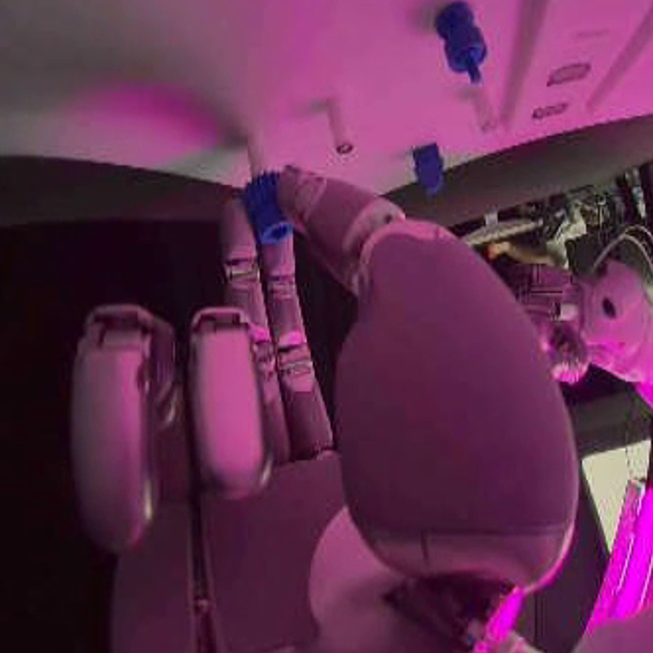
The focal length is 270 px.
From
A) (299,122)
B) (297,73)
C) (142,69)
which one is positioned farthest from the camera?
(299,122)

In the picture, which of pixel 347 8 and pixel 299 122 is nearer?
pixel 347 8

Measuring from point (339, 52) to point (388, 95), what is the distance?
3.7 centimetres

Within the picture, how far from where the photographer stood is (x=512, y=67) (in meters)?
0.08

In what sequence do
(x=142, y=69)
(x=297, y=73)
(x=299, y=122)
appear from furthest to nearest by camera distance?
1. (x=299, y=122)
2. (x=297, y=73)
3. (x=142, y=69)

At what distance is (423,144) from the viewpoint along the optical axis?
0.491 ft

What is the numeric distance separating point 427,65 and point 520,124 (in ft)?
0.31

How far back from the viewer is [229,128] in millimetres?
93

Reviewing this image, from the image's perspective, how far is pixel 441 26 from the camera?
0.195 feet

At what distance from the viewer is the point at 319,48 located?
67 mm

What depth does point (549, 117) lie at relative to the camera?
0.360ft

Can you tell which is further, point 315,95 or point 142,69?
point 315,95

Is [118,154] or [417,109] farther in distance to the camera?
[417,109]

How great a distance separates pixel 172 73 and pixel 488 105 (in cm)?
13.7

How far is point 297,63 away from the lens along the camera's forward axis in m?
0.07

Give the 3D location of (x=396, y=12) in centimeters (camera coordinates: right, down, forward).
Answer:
(2.1, -7.7, 5.7)

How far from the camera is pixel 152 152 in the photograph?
3.39 inches

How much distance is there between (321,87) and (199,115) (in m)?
0.05

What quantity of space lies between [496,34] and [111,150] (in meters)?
0.15

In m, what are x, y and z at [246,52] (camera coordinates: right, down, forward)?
(-0.025, -0.066, 0.061)

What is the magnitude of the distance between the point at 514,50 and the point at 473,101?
35 millimetres

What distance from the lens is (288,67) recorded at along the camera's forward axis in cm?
7.2

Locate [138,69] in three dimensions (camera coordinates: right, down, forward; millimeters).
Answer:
(-55, -58, 51)
